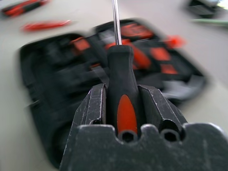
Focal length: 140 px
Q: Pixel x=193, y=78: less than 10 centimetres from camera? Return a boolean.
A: false
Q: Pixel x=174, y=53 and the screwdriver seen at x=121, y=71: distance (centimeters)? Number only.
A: 23
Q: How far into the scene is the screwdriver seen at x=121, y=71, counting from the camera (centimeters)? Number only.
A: 9
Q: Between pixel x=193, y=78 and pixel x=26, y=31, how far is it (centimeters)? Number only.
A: 37
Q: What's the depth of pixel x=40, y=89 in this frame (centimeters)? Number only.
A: 20
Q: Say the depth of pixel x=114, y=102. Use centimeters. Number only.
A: 8
